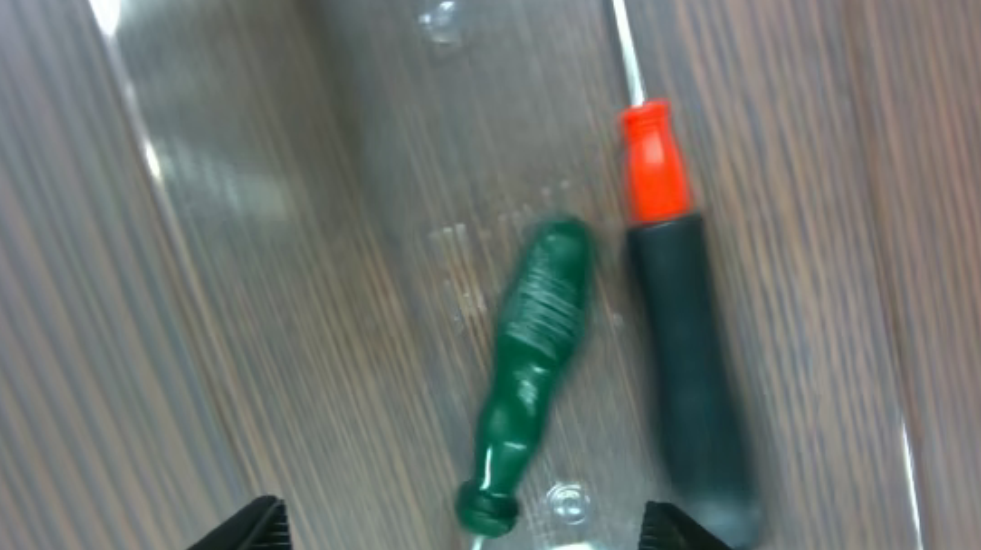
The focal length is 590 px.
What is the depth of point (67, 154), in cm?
14.4
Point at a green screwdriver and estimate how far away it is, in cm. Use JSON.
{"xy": [543, 306], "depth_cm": 13.4}
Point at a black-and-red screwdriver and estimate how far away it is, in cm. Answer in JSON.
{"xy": [704, 431], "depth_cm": 13.5}
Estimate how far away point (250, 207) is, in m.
0.14
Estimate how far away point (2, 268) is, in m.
0.15
